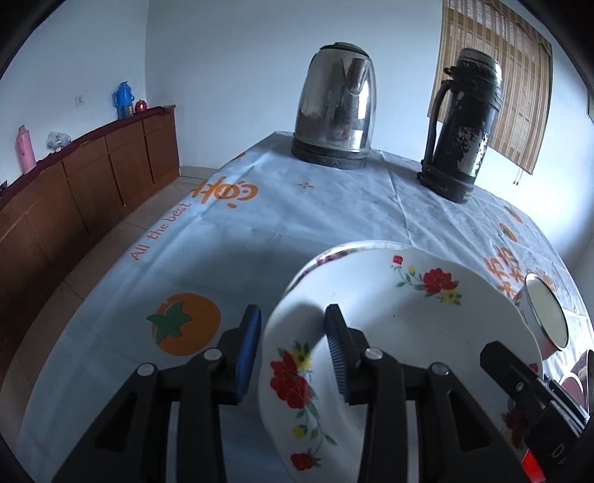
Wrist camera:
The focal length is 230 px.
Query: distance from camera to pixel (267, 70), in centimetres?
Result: ~127.8 centimetres
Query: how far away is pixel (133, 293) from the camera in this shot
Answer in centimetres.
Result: ~15.7 centimetres
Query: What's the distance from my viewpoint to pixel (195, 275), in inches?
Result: ~7.1 inches
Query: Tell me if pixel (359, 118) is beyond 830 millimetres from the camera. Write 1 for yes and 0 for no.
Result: 0
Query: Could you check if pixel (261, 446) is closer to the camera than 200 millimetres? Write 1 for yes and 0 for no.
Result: 1
